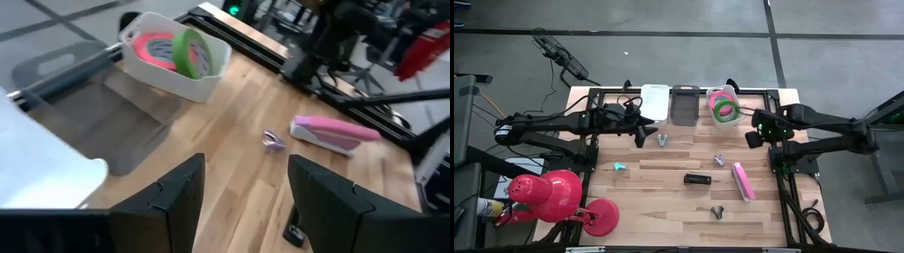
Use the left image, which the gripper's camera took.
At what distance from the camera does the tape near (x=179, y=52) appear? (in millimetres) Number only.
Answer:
416
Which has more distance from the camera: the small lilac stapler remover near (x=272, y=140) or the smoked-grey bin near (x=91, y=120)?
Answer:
small lilac stapler remover
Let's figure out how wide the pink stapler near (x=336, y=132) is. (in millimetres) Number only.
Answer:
71
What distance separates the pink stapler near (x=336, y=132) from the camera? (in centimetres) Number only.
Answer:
48.5
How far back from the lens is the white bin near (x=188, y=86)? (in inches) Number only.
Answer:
17.5
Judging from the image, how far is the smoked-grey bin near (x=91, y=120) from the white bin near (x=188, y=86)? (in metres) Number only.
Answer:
0.179
